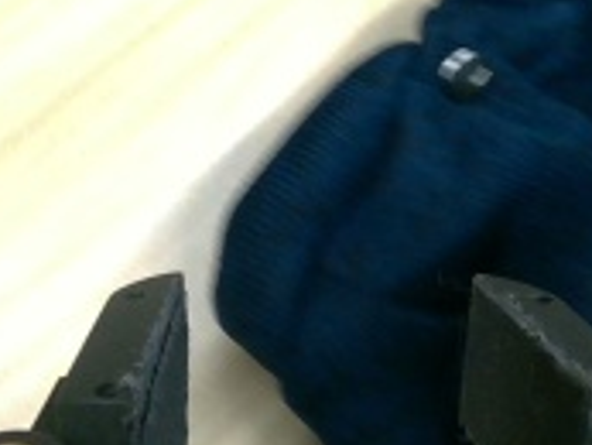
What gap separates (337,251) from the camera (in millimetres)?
158

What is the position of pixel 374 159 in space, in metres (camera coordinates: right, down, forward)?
(0.017, -0.014, 0.165)

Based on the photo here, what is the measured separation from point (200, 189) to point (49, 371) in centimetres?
6.2

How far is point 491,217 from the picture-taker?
0.516 feet

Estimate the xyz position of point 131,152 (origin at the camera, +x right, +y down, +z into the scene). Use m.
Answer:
(-0.045, -0.019, 0.202)

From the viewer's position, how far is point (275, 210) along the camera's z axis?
6.11 inches

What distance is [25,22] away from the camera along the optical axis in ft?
0.706

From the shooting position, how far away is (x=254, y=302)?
15.2 cm

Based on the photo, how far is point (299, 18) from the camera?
22.9 centimetres

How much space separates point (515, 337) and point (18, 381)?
0.127 meters

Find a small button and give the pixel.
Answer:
(463, 70)

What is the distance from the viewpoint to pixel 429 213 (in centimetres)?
15.8

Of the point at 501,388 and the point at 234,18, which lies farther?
the point at 234,18

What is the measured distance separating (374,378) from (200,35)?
11.8cm

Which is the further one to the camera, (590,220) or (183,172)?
(183,172)

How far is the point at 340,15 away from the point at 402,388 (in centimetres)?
12.4

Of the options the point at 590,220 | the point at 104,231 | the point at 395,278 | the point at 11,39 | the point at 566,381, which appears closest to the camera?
the point at 566,381

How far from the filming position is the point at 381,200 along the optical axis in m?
0.161
